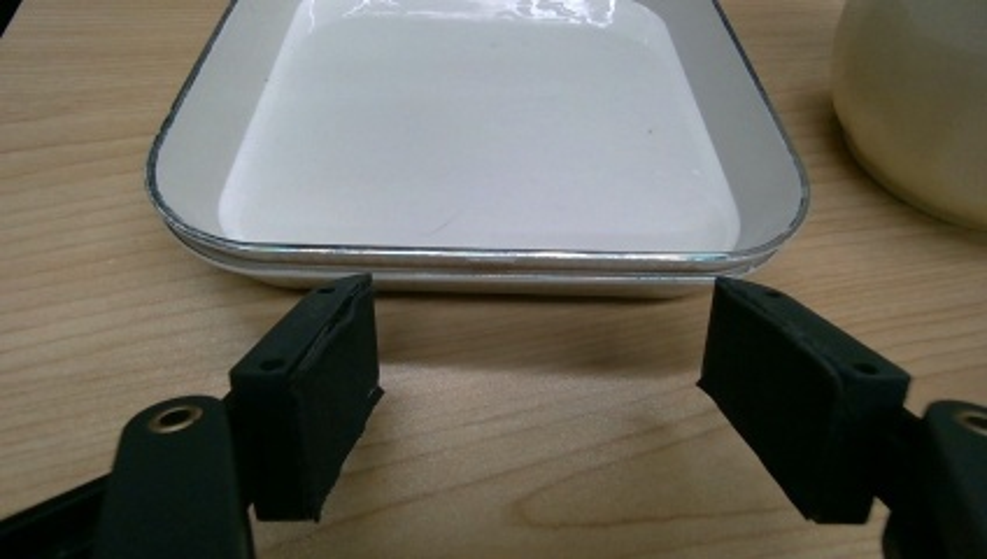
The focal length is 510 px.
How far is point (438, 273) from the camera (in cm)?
10.5
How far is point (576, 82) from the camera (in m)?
0.169
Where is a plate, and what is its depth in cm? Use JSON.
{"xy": [515, 145], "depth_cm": 15.1}
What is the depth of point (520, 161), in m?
0.147
